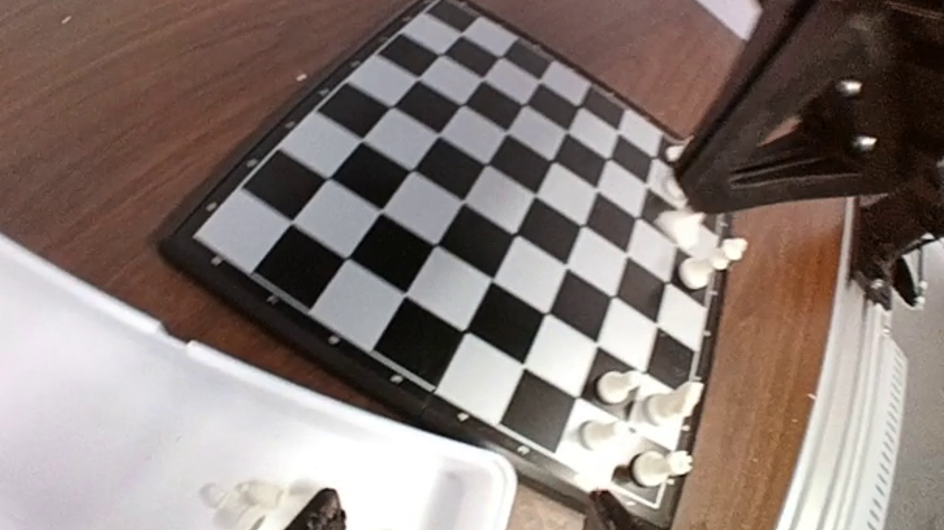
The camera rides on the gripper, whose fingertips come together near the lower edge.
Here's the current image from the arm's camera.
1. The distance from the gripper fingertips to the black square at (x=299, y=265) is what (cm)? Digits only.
16.0
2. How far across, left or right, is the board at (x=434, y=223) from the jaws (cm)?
1.6 left
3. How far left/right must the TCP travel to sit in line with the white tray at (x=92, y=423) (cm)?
15.6 left
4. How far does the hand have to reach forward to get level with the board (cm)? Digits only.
18.0
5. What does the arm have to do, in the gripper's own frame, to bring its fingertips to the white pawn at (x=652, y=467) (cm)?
9.0 right, then 10.4 down, then 10.0 forward
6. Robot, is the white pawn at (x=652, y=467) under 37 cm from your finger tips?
Yep
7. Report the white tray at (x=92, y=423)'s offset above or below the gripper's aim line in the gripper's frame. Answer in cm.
5.3 down
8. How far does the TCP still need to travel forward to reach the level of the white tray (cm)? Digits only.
6.3
